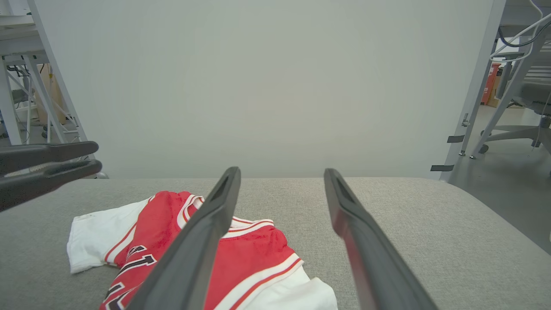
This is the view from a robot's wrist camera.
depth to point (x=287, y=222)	13in
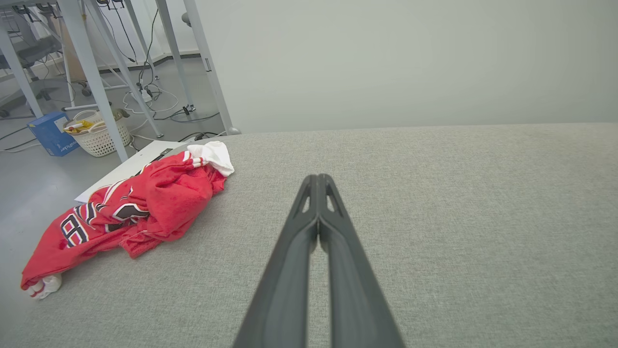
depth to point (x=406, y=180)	12in
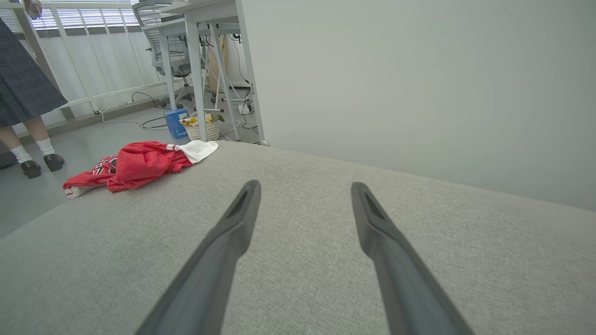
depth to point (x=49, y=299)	9in
